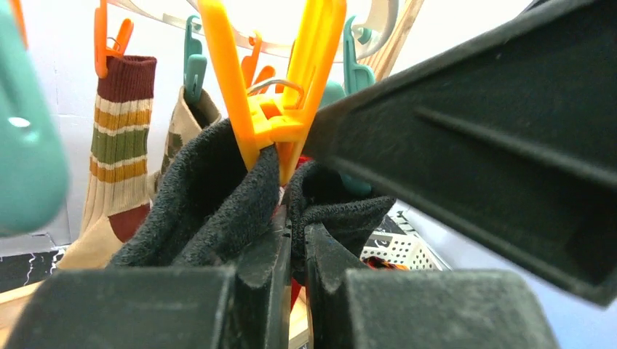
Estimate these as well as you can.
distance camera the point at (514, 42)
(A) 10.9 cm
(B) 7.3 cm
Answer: B
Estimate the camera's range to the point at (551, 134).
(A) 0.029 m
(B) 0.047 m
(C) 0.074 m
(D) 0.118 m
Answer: C
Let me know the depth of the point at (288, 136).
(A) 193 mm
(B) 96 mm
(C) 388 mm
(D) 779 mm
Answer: B
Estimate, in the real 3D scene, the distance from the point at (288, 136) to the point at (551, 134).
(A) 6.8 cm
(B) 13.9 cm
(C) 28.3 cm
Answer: A
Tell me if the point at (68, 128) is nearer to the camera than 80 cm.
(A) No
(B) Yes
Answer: B
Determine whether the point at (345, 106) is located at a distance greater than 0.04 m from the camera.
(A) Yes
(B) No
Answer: A
